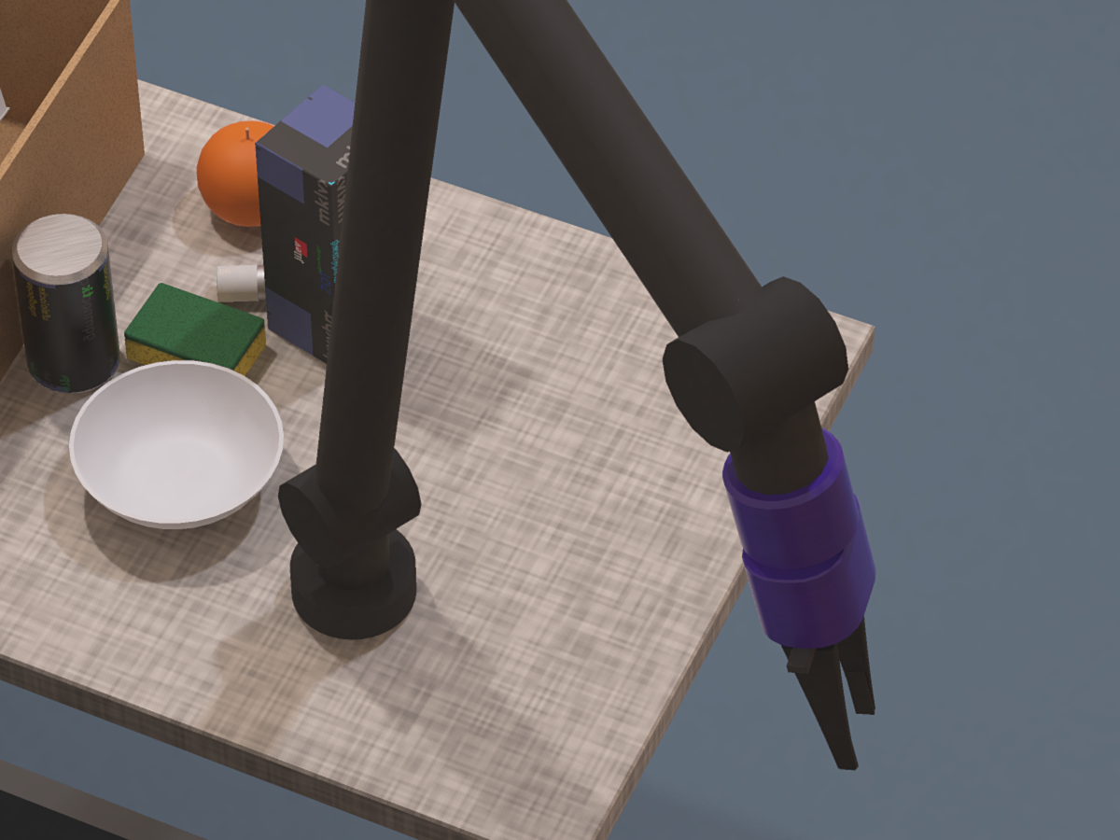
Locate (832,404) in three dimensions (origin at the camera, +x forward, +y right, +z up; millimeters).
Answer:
(2947, 192, 11)

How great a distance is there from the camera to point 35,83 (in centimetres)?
307.9

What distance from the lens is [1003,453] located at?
387.0cm

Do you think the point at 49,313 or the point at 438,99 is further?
the point at 49,313

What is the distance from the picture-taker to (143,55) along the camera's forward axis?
165.55 inches

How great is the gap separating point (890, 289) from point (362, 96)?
5.527ft

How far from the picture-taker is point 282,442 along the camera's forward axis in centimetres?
286.2

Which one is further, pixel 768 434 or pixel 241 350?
pixel 241 350

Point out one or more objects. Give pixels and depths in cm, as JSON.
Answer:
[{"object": "can", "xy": [66, 302], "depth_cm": 287.0}, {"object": "bowl", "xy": [176, 443], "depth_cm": 291.2}]

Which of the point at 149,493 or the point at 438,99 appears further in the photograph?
the point at 149,493

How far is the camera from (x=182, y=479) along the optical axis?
9.484 ft

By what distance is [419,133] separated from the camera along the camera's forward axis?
239.1cm

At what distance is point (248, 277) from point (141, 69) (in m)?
1.247

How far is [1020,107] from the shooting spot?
4.165 meters

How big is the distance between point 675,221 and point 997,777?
1.582 m

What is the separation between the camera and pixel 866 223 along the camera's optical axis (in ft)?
13.320

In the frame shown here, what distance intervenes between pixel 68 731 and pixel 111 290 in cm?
84.3

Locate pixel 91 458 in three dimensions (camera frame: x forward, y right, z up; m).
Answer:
(2.877, -0.322, -0.027)
